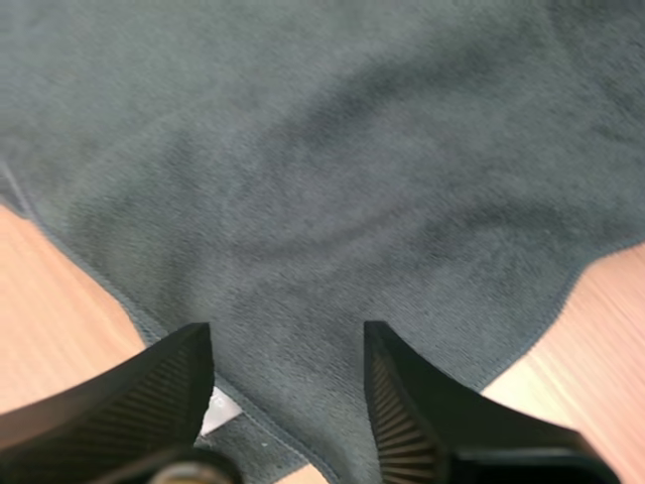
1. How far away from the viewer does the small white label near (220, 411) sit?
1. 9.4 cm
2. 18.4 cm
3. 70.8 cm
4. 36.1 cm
2
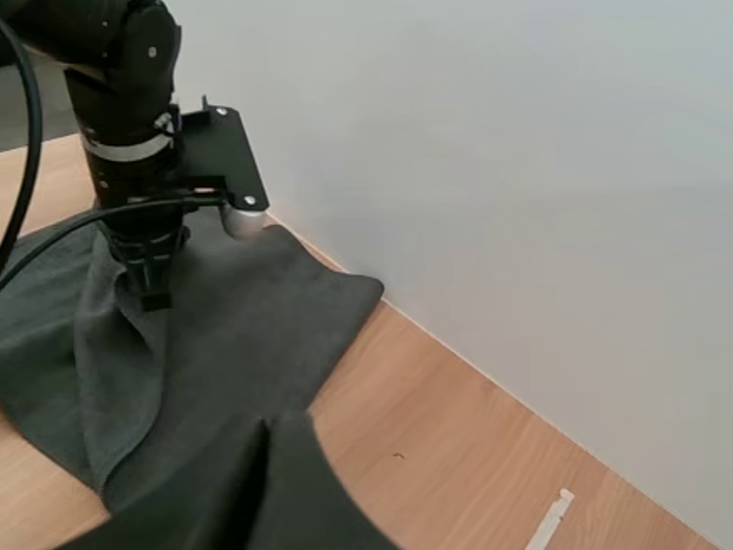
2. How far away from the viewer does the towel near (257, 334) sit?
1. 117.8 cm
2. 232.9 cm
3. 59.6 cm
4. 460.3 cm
3
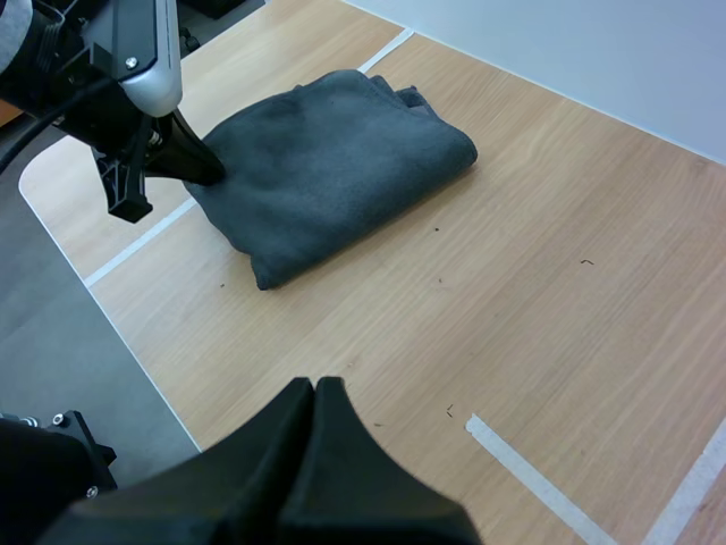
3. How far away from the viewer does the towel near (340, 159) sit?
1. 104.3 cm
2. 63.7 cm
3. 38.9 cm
3
